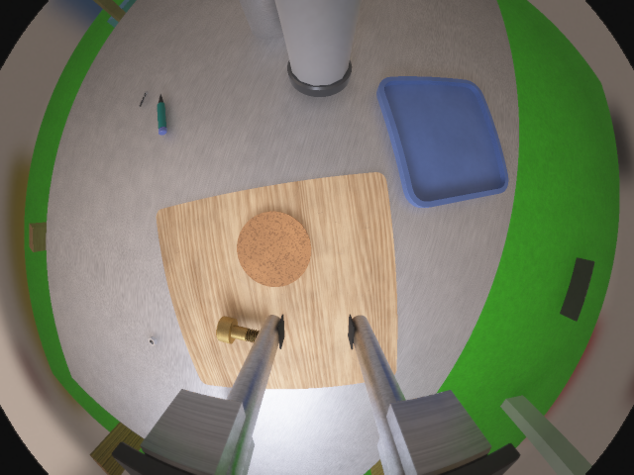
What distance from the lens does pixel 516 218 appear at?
1.111 m

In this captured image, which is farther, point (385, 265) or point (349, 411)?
point (349, 411)

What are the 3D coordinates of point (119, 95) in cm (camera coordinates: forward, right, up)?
(26.6, -41.6, 29.9)

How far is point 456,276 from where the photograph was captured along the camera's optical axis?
0.937 ft

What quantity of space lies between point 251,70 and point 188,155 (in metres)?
0.162

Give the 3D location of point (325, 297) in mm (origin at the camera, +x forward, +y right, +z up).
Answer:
(290, 11, -80)

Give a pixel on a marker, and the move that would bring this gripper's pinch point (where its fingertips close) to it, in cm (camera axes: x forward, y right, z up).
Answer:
[161,117], offset (13.6, -24.8, 24.4)

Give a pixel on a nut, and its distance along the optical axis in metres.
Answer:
(153, 340), 0.300 metres

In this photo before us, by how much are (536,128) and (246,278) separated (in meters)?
2.264

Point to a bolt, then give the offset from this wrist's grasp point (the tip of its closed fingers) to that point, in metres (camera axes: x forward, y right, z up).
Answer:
(233,331), offset (0.146, -0.113, -0.075)

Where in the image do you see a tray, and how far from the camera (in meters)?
(442,140), 0.265 meters

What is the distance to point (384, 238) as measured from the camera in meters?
0.281

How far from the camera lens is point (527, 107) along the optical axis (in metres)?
1.017

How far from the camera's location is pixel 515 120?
0.842 feet

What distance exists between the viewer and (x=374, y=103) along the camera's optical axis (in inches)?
10.46

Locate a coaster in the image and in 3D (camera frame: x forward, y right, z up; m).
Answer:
(273, 248), at (0.281, -0.055, -0.015)

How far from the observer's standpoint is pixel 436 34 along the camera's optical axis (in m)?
0.246

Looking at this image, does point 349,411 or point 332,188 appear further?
point 349,411

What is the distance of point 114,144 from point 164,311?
33.3cm

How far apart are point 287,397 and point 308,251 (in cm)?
26.0

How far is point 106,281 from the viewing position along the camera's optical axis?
302 mm
